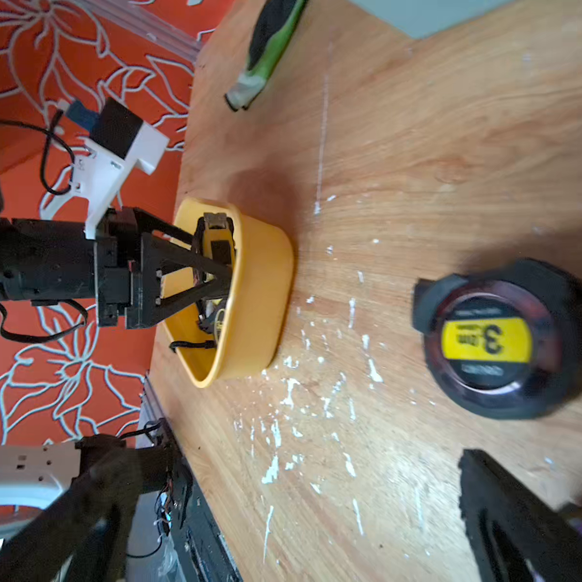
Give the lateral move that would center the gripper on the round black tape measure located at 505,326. Right 7.6 cm.
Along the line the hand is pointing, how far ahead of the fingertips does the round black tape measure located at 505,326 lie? 4.2 cm.
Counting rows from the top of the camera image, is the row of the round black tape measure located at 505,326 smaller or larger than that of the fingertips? Smaller.
